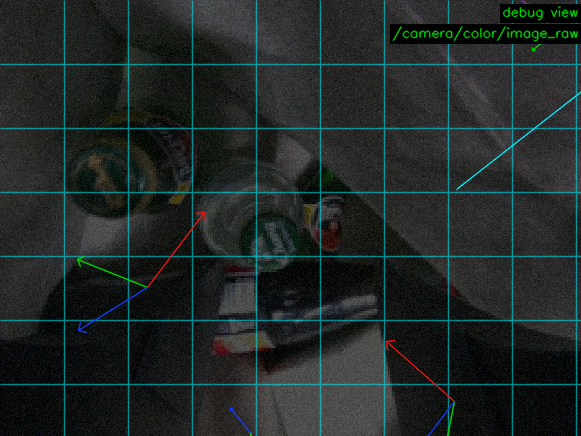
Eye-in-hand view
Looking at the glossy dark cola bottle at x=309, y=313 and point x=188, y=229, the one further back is point x=188, y=229.
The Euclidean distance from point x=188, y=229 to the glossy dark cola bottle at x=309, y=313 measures 6 in.
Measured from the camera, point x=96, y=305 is 10 in away.
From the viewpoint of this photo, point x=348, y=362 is 9 in away.
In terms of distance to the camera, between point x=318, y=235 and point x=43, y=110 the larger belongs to point x=318, y=235.
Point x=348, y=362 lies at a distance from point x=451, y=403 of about 7 in.
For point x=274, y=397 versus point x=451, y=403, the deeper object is point x=274, y=397.
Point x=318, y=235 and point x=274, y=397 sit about 5 in from each other.
